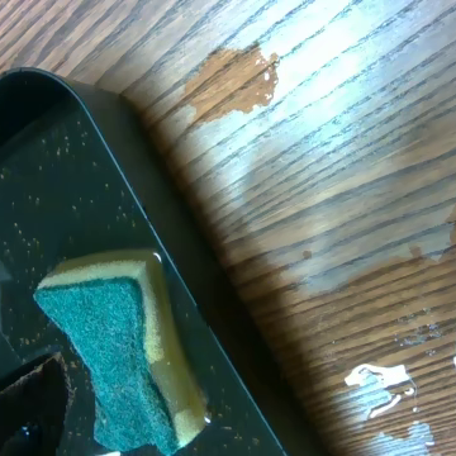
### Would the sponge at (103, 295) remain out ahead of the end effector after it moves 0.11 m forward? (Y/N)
N

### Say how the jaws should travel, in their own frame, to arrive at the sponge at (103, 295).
68 mm left; 27 mm down; 72 mm forward

